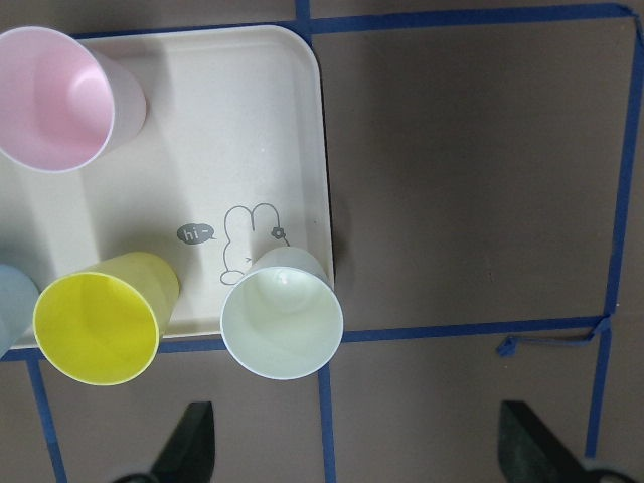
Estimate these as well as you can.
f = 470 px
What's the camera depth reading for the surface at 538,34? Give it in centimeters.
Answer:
32.8 centimetres
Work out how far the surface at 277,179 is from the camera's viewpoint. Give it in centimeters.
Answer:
34.9 centimetres
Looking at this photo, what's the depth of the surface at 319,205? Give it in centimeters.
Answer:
35.4 centimetres
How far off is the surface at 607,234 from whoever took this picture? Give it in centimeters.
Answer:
37.0 centimetres
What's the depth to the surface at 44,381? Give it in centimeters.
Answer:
39.0 centimetres
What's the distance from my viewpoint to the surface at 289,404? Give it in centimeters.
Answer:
40.4 centimetres
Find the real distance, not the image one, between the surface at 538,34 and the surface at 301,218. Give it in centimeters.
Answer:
21.4 centimetres
